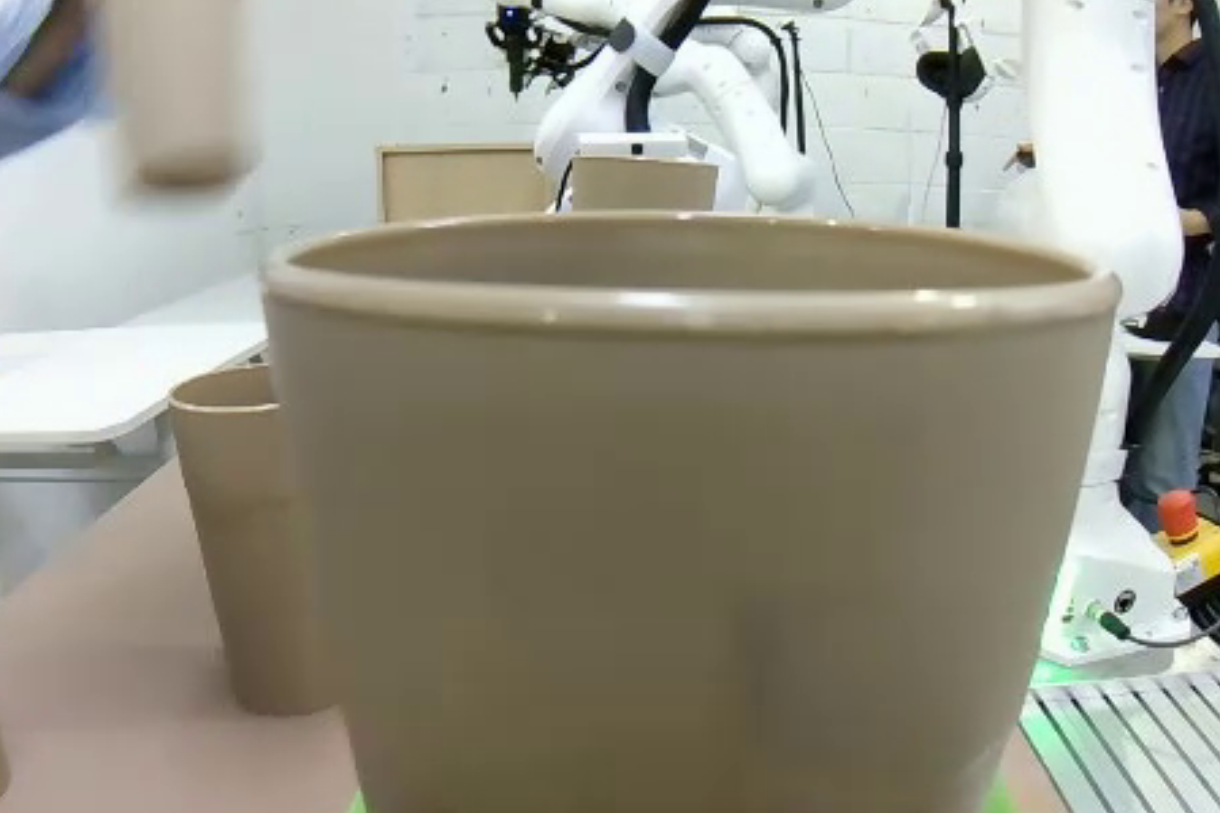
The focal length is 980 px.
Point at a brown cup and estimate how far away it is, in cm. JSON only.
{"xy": [226, 415], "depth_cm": 40.5}
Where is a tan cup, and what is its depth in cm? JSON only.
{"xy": [689, 499], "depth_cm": 6.5}
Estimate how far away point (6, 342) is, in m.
1.50
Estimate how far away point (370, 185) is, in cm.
325.2
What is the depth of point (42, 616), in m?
0.56
